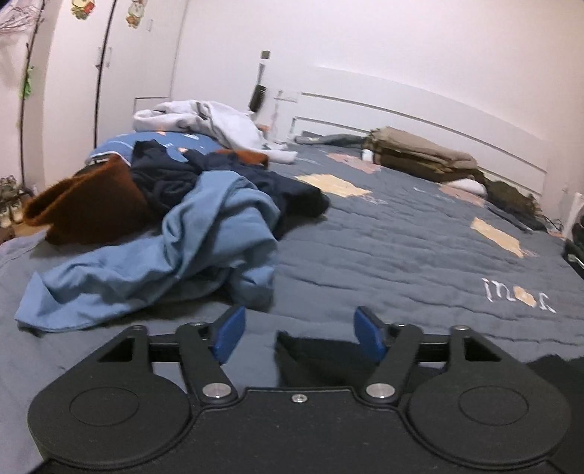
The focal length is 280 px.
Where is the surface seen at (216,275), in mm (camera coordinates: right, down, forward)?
(-75, 38, 269)

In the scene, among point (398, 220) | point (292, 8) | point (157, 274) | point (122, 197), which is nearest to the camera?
point (157, 274)

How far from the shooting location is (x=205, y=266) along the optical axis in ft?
0.835

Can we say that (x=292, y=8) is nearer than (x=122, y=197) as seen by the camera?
No

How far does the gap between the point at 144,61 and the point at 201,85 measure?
515mm

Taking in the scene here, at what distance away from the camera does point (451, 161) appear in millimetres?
1242

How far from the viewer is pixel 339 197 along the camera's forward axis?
2.247 ft

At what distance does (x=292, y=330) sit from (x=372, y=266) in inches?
7.36

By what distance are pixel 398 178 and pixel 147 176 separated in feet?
3.352

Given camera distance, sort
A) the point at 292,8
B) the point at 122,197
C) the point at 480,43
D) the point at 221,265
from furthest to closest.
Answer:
the point at 292,8
the point at 480,43
the point at 122,197
the point at 221,265

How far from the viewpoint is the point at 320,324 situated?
276 millimetres

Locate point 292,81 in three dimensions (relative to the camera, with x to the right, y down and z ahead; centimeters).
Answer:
(-0.3, -104.6, 166.9)

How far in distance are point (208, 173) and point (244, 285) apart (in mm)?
136

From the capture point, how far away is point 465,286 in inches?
15.25

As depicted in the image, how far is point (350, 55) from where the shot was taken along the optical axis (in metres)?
1.485

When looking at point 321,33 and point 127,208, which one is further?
point 321,33

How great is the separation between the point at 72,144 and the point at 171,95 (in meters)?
1.006

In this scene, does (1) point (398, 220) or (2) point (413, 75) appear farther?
(2) point (413, 75)

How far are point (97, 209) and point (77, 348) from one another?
0.628 ft

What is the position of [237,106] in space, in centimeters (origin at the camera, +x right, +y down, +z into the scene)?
(-40.1, -95.3, 185.5)

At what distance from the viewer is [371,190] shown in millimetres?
843

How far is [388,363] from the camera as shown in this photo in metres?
0.070

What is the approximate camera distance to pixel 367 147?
1.384 metres
